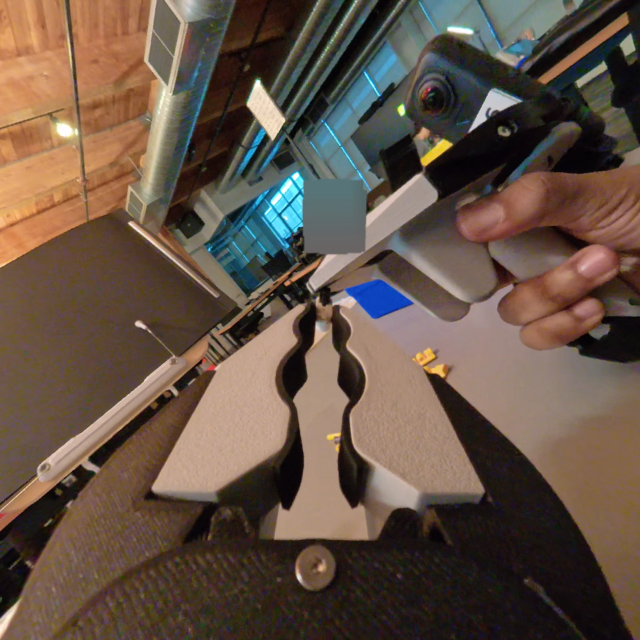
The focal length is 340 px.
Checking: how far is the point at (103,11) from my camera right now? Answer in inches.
About 121.6 inches.
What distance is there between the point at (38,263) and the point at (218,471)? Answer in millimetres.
About 635 millimetres.
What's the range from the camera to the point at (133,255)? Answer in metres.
About 0.576 metres.
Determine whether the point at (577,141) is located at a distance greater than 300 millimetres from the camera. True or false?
False.
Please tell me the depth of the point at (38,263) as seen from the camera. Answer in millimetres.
About 533 millimetres.
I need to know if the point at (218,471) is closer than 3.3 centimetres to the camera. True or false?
False.
